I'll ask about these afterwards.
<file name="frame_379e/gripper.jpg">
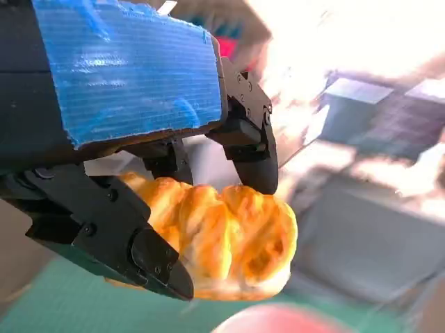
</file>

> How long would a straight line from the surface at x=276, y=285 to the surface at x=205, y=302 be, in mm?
319
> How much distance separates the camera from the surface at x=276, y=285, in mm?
108
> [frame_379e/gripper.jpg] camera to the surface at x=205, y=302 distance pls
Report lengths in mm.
388
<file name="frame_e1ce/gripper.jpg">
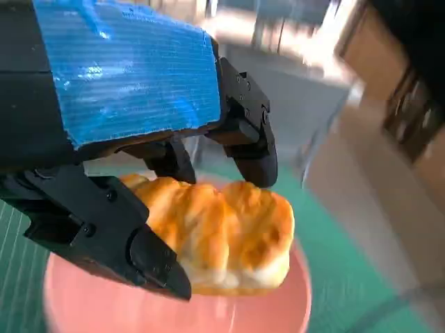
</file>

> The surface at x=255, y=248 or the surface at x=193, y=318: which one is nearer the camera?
surface at x=255, y=248
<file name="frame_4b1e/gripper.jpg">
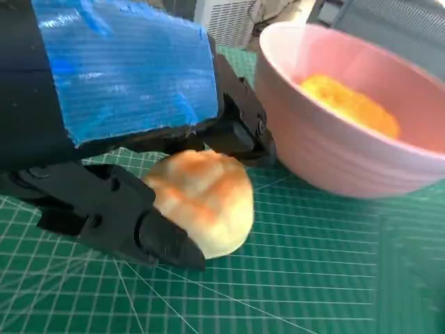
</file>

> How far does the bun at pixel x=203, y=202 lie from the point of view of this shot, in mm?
148
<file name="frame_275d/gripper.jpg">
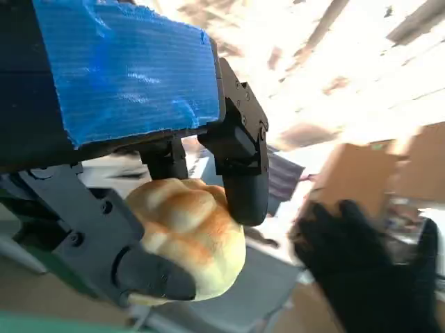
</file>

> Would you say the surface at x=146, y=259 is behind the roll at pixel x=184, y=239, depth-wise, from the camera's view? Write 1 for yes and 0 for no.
0
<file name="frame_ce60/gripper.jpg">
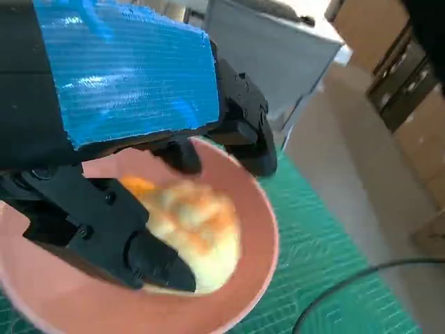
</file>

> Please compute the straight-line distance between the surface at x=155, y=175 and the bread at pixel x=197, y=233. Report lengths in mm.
114
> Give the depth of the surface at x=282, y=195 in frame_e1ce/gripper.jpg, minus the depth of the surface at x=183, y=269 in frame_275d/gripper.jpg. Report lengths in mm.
361
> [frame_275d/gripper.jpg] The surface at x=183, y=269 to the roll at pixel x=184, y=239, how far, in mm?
12
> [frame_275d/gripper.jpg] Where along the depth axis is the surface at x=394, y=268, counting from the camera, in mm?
264
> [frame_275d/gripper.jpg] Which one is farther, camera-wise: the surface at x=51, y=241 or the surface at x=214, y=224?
surface at x=214, y=224
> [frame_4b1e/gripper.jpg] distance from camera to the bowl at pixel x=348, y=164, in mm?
176
